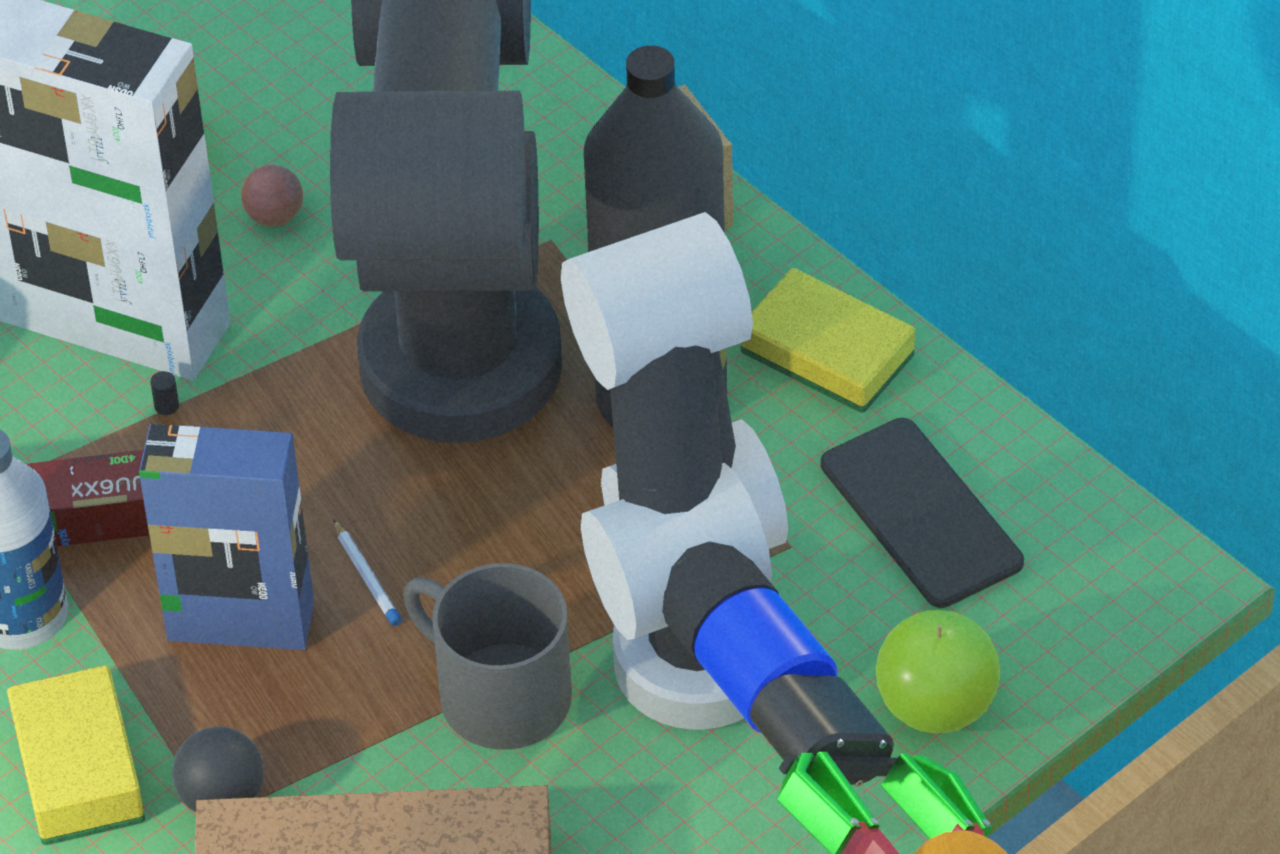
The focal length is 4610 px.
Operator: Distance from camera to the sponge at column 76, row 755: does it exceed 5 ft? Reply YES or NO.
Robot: YES
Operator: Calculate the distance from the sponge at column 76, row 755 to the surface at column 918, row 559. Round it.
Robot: approx. 2 ft
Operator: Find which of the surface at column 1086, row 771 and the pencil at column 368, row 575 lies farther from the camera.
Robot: the surface at column 1086, row 771
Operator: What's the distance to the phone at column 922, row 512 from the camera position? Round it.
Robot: approx. 10 ft
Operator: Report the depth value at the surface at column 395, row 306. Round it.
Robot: approx. 10 ft
